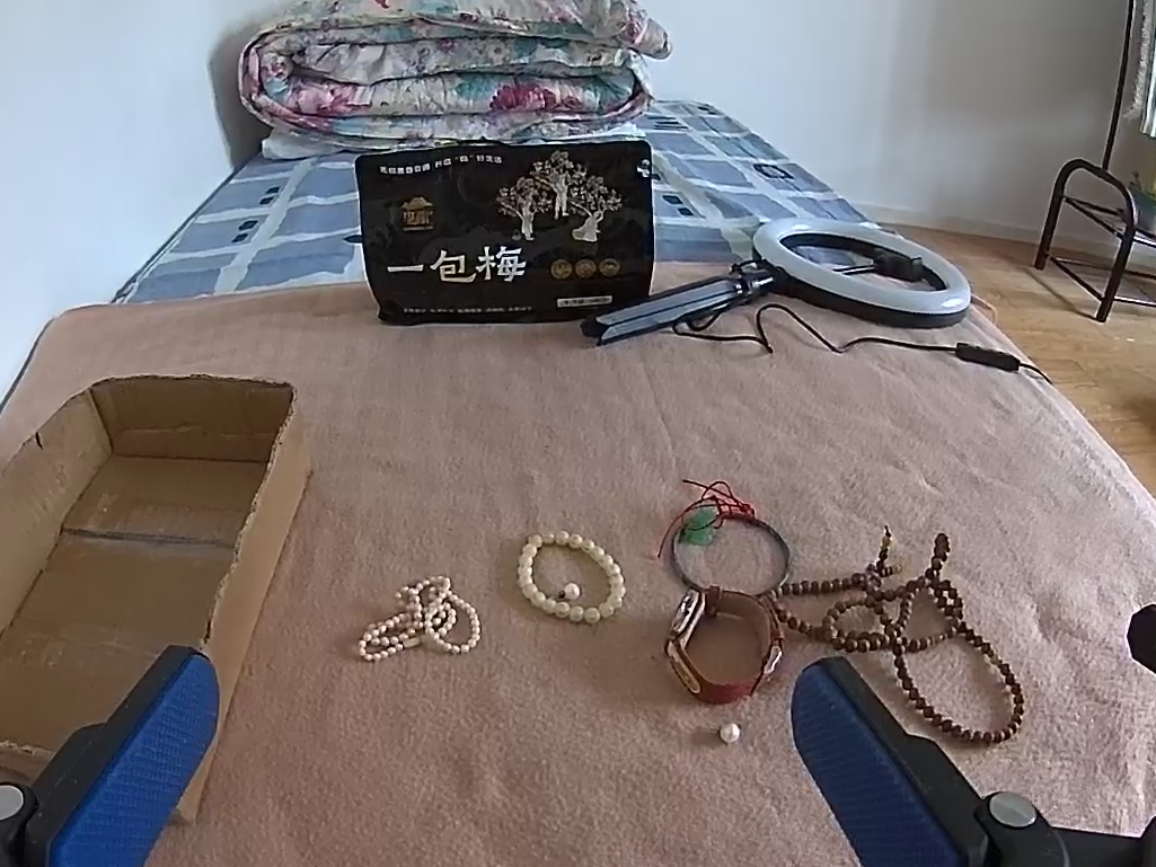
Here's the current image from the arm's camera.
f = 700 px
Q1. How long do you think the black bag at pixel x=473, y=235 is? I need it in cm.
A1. 23.6

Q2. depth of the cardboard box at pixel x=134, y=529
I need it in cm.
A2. 38.9

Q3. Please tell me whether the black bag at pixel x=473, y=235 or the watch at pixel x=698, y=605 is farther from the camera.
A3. black bag

